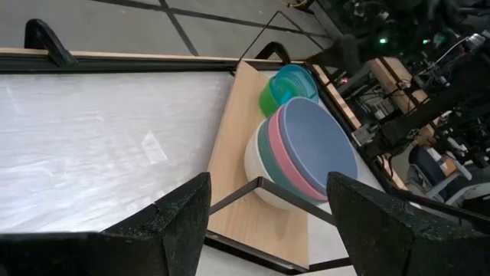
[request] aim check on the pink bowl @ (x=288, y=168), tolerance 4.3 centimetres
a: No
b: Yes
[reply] a: No
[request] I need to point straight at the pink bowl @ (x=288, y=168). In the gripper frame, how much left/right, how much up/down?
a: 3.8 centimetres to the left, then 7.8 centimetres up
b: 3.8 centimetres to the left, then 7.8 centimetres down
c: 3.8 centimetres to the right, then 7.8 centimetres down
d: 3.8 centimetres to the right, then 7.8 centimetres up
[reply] c: 3.8 centimetres to the right, then 7.8 centimetres down
